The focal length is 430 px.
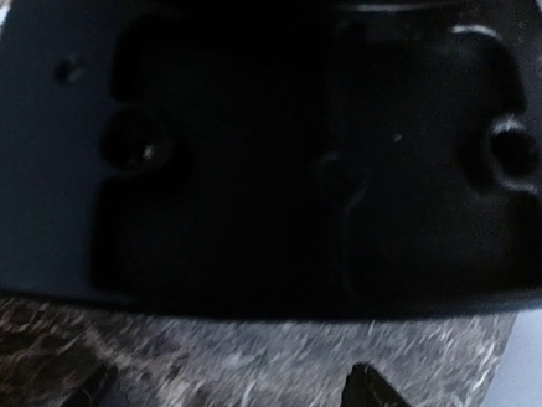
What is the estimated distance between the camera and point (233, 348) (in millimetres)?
153

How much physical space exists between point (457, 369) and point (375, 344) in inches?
3.36

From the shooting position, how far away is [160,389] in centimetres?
13.7

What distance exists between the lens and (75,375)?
117mm

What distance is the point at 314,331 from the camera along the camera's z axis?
0.18 meters

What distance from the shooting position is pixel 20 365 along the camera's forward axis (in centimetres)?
10.6

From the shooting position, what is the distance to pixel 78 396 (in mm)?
72

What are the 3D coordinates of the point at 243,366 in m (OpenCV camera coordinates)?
(-0.010, 0.064, 0.157)

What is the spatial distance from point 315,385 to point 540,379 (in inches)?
9.39

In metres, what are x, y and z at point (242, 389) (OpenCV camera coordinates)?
(-0.010, 0.074, 0.159)

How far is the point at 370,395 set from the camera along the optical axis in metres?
0.08

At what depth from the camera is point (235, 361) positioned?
0.505 ft

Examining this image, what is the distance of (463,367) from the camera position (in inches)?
9.86

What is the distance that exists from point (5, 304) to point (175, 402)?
0.07 meters

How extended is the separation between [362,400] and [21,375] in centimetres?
9.7

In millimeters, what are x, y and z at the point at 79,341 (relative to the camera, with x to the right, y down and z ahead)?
(-57, 44, 117)
